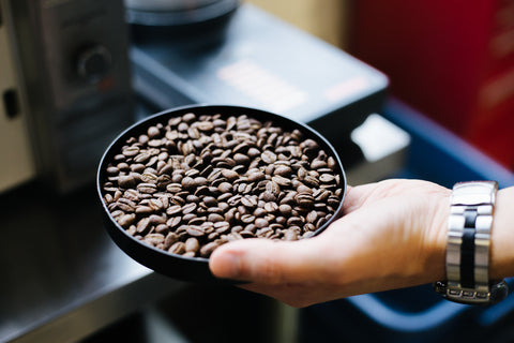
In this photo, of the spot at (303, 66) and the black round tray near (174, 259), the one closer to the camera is the black round tray near (174, 259).
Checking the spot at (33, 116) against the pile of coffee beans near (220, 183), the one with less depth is the pile of coffee beans near (220, 183).
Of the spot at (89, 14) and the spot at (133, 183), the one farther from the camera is the spot at (89, 14).
